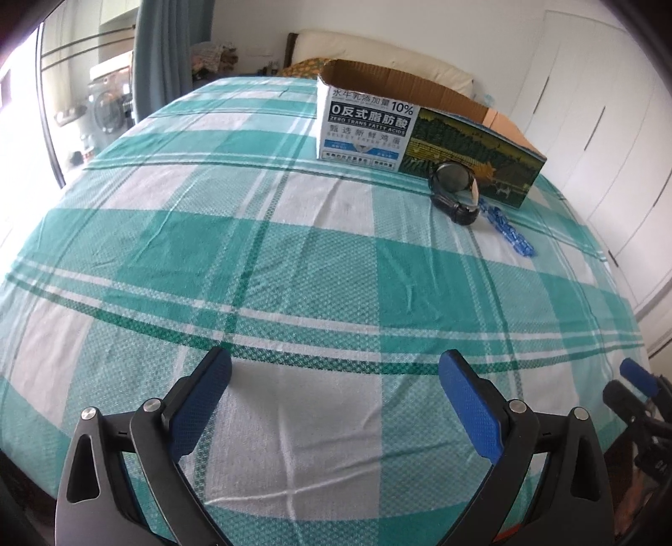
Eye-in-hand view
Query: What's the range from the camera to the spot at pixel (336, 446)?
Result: 0.096 m
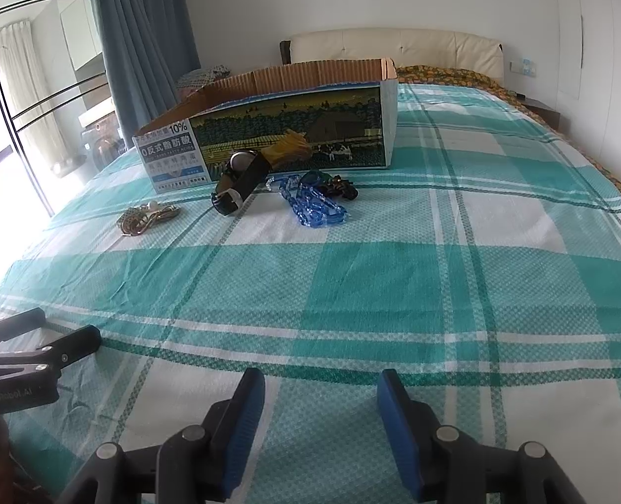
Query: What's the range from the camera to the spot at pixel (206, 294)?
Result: 0.182 m
